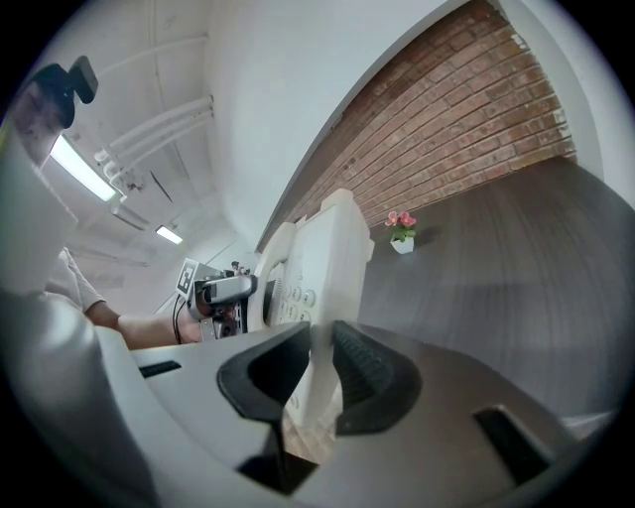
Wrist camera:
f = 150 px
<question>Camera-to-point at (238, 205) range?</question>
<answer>The distance from the camera to the point at (238, 205) is 248.1cm.</answer>
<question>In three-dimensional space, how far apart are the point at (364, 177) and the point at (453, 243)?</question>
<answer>The point at (453, 243) lies at a distance from the point at (364, 177) of about 67.2cm.</answer>
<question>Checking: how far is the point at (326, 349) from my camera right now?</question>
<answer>The camera sees the point at (326, 349) at a depth of 10.7cm.</answer>
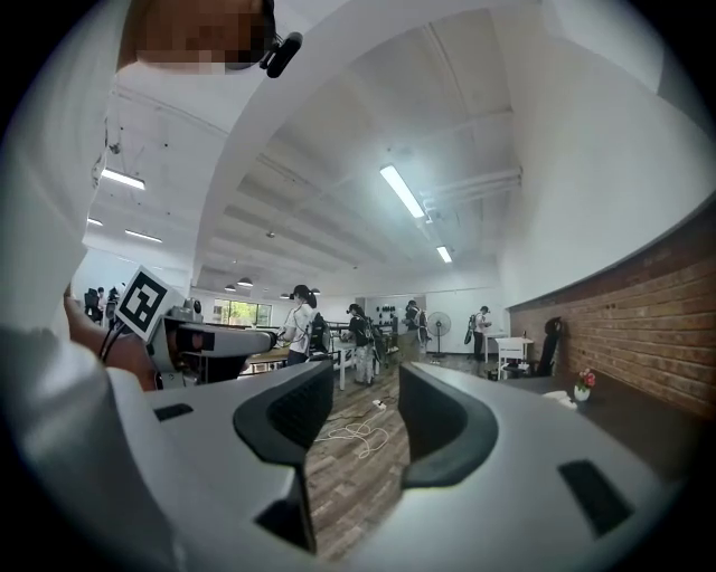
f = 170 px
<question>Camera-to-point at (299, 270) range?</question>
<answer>The distance from the camera to the point at (299, 270) is 585.7cm.</answer>
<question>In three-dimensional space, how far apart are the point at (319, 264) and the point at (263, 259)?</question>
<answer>The point at (263, 259) lies at a distance from the point at (319, 264) of about 191.7cm.</answer>
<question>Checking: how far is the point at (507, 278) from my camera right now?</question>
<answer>The camera sees the point at (507, 278) at a depth of 329.9cm.</answer>
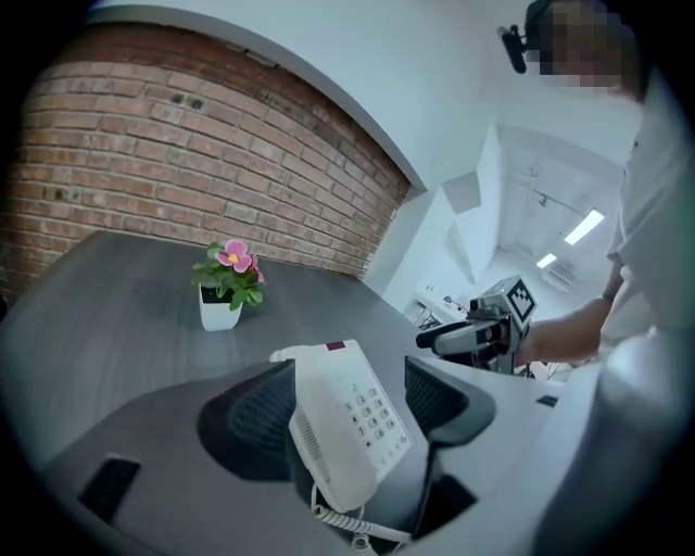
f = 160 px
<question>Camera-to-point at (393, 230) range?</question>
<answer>The distance from the camera to the point at (393, 230) is 96.4cm.</answer>
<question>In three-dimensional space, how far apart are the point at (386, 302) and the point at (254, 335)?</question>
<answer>The point at (254, 335) lies at a distance from the point at (386, 302) of about 66.4cm.</answer>
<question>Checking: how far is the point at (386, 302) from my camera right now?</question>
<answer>The camera sees the point at (386, 302) at a depth of 82.8cm.</answer>
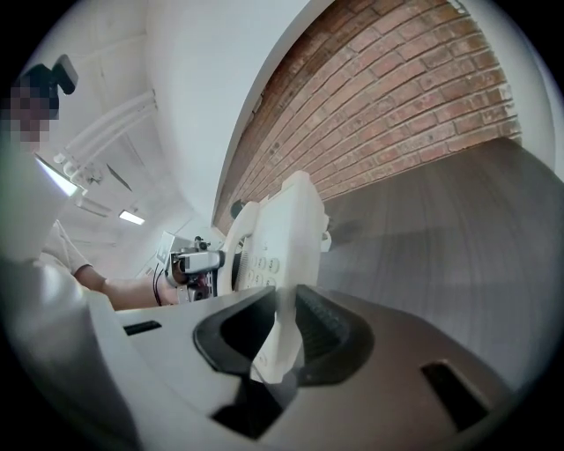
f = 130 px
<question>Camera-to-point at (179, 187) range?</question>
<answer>The distance from the camera to the point at (179, 187) is 296.3cm.</answer>
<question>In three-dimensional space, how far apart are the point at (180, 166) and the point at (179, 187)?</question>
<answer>The point at (179, 187) lies at a distance from the point at (180, 166) of about 174.4cm.</answer>
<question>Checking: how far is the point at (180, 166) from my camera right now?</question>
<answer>The camera sees the point at (180, 166) at a depth of 169.9cm.</answer>
